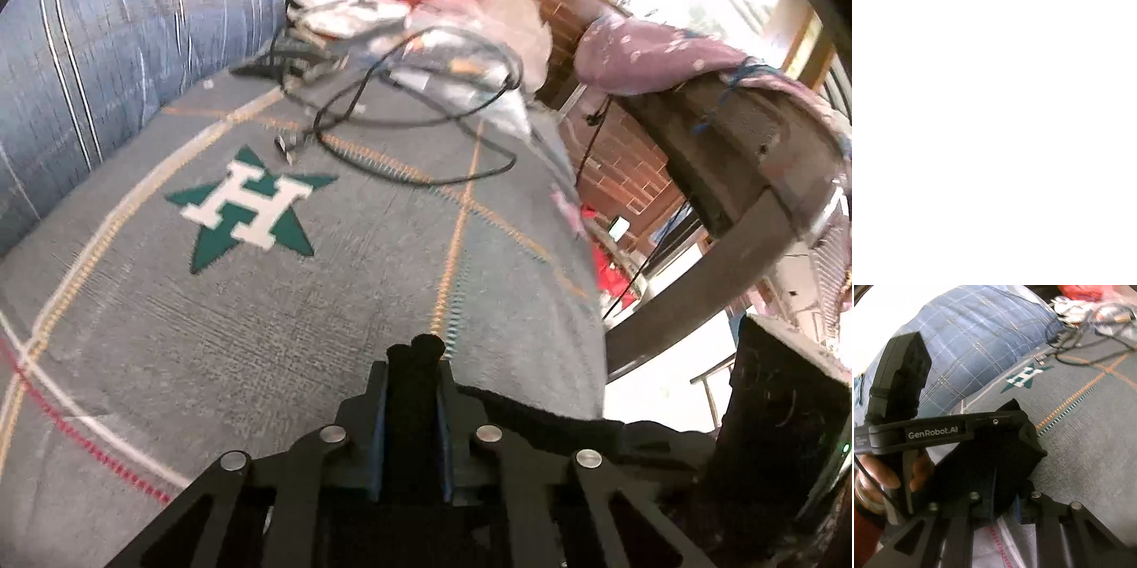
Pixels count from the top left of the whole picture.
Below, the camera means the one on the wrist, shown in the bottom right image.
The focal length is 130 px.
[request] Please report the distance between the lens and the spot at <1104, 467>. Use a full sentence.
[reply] Measured from the camera, the spot at <1104, 467> is 8.1 centimetres away.
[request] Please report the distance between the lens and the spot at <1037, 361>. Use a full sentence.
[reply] Measured from the camera, the spot at <1037, 361> is 26.0 centimetres away.
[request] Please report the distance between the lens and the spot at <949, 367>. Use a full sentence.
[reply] Measured from the camera, the spot at <949, 367> is 38.7 centimetres away.
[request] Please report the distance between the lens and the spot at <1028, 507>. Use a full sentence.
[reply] Measured from the camera, the spot at <1028, 507> is 7.4 centimetres away.
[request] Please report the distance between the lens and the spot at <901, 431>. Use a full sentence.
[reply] Measured from the camera, the spot at <901, 431> is 6.3 centimetres away.
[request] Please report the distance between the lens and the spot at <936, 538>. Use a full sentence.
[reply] Measured from the camera, the spot at <936, 538> is 5.0 centimetres away.
